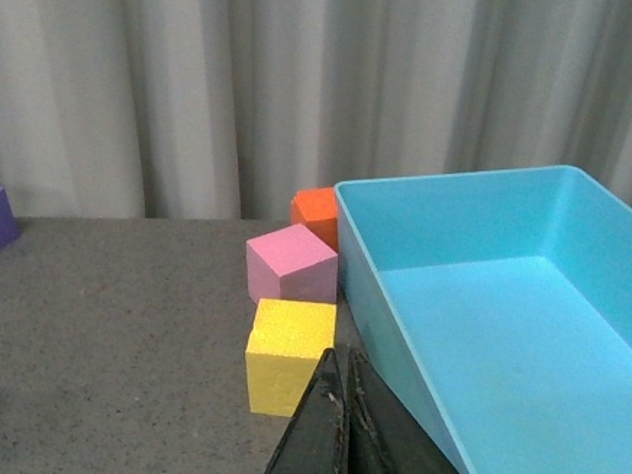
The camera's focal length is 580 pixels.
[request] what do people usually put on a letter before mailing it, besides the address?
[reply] A postage stamp.
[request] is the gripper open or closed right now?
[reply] The gripper looks closed, with its dark fingers together.
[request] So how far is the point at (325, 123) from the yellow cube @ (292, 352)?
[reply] 315 mm
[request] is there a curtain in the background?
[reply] Yes, a grey one.
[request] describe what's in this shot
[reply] A dark gripper points at a grey surface with several colored blocks beside an empty light-blue bin, in front of a grey curtain.
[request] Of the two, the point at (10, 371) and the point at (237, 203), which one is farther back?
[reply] the point at (237, 203)
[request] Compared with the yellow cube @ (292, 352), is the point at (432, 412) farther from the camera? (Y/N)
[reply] N
